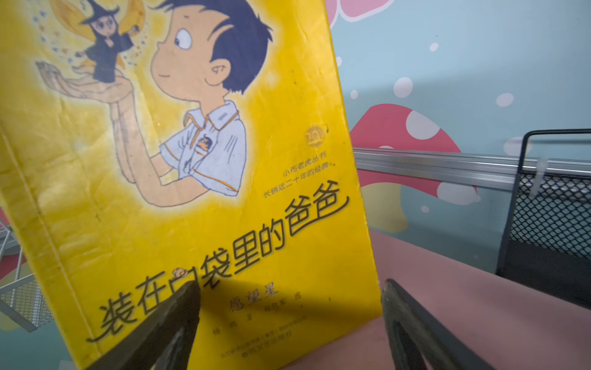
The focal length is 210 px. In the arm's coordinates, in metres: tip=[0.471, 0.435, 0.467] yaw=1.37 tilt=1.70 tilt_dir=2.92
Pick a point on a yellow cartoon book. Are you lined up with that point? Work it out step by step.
Yellow cartoon book: at (191, 159)
Where the gripper would land if lowered straight down: (301, 364)
Offset right in the picture ≈ -0.031 m
Offset up in the picture ≈ 0.014 m
Picture right, in the arm's axes = (cos(yaw), sin(yaw)) = (cos(1.37), sin(1.37)) = (0.199, 0.980)
Picture up, in the arm's axes = (-sin(yaw), cos(yaw)) = (-0.980, 0.199)
Move = offset right × picture right + offset up × picture up = -0.031 × (0.199, 0.980) + 0.014 × (-0.980, 0.199) = (-0.020, -0.028) m
Target = tip + move = (0.471, 0.435) + (-0.020, -0.028) = (0.451, 0.407) m
Length of the move = √((-0.020)² + (-0.028)²) = 0.034 m
Lined up (within 0.02 m)? 0.034 ≥ 0.02, so no
